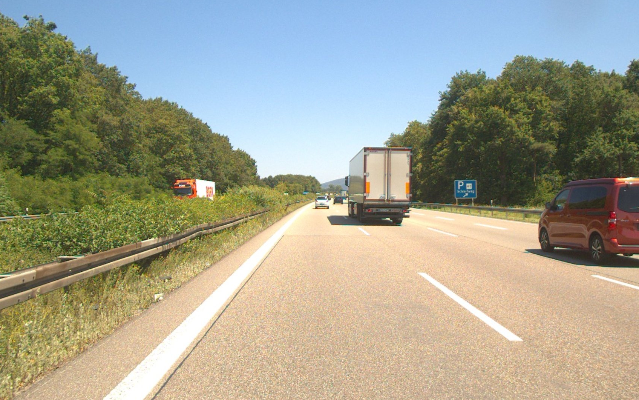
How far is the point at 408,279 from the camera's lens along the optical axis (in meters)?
11.2

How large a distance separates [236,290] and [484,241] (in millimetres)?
13302

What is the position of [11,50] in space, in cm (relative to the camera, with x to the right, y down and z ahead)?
(-3567, -1653, 7078)

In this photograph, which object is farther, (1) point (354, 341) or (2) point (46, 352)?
(1) point (354, 341)

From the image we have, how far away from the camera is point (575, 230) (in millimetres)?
15745

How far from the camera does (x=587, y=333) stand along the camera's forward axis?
6.91 metres

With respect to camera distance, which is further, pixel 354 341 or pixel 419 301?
pixel 419 301

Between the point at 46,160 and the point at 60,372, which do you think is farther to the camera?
the point at 46,160

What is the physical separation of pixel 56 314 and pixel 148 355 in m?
1.72

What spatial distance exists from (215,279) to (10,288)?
5324 millimetres

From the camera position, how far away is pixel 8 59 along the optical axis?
71626 mm

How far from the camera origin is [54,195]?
63065 millimetres

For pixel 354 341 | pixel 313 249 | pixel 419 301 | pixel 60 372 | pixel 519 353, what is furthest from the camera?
pixel 313 249

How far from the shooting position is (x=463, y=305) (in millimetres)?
8668

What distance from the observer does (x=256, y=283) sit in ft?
34.6

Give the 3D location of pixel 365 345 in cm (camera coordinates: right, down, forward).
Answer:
(48, 143, 632)

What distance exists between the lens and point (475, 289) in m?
10.1

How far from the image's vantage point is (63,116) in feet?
230

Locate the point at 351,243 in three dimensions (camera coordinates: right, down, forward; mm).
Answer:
(1024, 1338, 19391)

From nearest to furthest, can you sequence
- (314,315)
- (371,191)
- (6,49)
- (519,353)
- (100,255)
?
(519,353) → (314,315) → (100,255) → (371,191) → (6,49)

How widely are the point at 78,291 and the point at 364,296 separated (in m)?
4.07

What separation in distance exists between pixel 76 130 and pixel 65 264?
64664 mm

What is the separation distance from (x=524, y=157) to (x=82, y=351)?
258ft
